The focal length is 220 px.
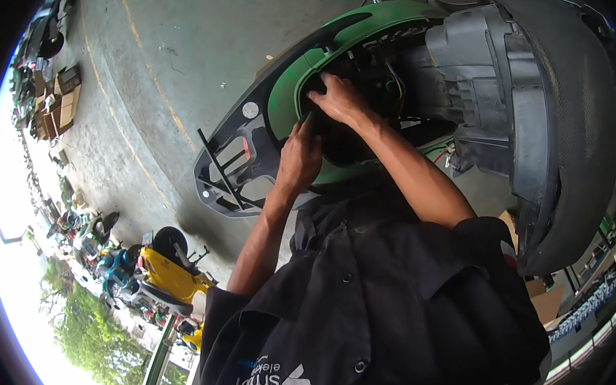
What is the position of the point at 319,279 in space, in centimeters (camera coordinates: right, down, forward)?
(1.3, 10.2, 24.3)

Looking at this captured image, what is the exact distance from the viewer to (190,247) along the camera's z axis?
2.516m

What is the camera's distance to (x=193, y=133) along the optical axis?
1.430 meters

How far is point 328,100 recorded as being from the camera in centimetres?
36.1

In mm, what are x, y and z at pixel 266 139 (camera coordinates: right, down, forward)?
(-80, -102, 410)

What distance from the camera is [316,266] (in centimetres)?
26.0

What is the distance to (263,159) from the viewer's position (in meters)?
0.429

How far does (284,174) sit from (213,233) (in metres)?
1.944

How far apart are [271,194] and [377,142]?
0.194 metres

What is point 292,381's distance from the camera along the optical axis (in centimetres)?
15.2

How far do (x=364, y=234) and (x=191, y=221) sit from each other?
2.319 m

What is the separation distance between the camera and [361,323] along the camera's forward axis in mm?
185

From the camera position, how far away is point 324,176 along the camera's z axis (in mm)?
532

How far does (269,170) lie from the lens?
17.34 inches

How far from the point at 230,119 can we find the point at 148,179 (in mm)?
2178

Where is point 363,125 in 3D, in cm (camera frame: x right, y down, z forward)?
(8.8, -10.8, 33.3)
